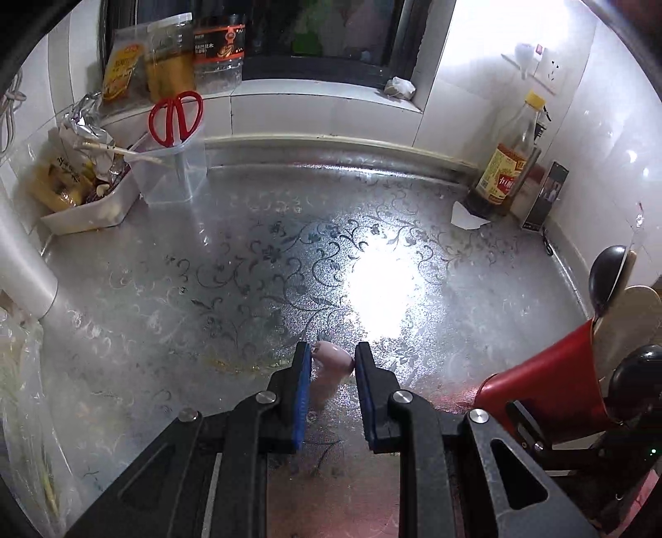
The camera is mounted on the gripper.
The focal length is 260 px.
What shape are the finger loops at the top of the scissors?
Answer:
They are rounded, closed loops.
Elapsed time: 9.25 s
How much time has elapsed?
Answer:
9.25 s
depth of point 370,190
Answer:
35.5 cm
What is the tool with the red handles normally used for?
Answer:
It is normally used for cutting things.
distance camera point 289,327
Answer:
22.0 cm
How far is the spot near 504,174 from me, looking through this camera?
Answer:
30.0 cm
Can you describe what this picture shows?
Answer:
A two-jawed gripper reaches over a shiny, patterned kitchen counter toward a small pinkish object, with bottles, packets, scissors and utensils around the edges.
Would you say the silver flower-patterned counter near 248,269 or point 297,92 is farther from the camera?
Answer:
point 297,92
